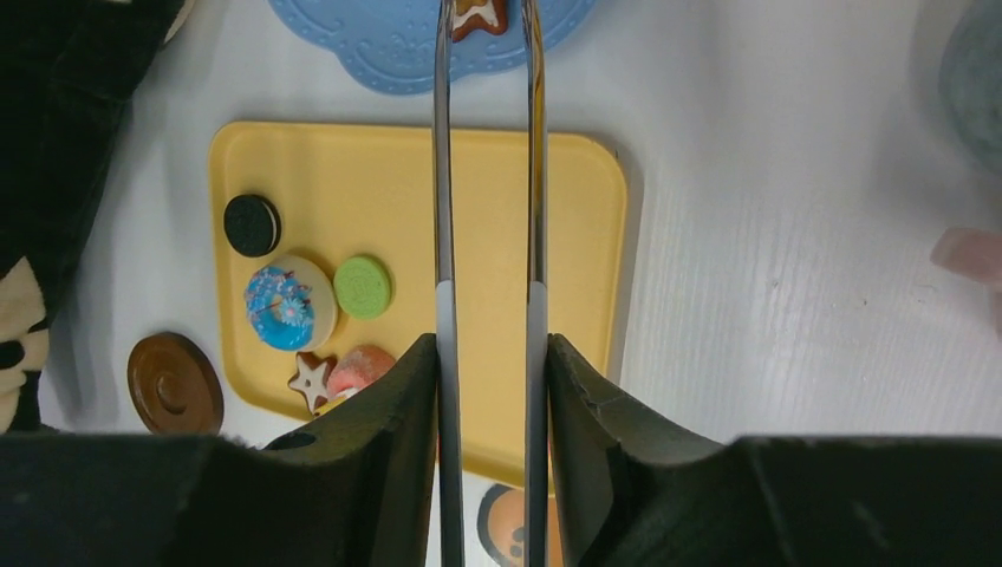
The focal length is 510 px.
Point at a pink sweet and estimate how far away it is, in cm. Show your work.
Position in the image: (366, 363)
Edges: (328, 389), (385, 351)
Apparent size = sqrt((385 - 328)^2 + (389 - 351)^2) = 69 px
Physical size: about 4.6 cm
Depth = focal length * physical size / apparent size = 510 * 4.6 / 69 = 34.0 cm
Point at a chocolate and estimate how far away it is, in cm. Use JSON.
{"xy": [175, 390], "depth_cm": 45.4}
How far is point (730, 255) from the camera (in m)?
0.265
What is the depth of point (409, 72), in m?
0.301
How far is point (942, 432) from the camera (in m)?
0.247
